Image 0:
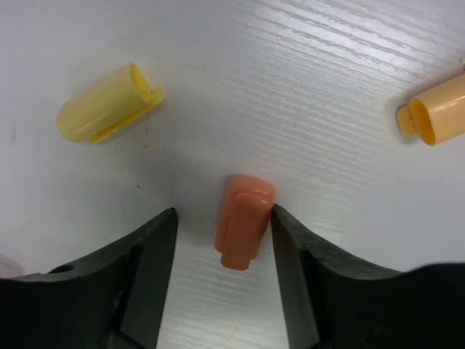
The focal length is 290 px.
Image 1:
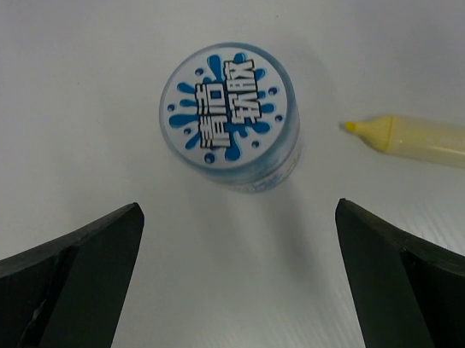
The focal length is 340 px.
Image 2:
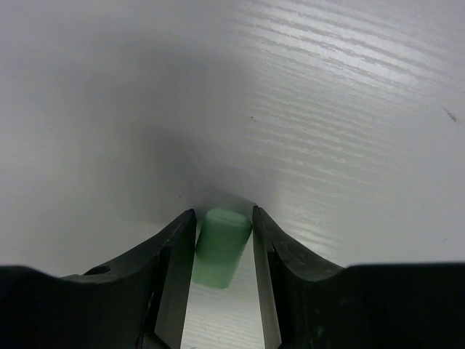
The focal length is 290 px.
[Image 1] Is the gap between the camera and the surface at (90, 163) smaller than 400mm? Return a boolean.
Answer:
true
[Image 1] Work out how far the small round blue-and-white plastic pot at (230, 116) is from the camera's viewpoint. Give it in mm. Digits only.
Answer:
149
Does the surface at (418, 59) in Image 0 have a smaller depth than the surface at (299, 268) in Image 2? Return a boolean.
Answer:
false
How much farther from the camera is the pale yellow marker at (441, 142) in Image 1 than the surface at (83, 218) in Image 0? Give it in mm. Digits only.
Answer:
29
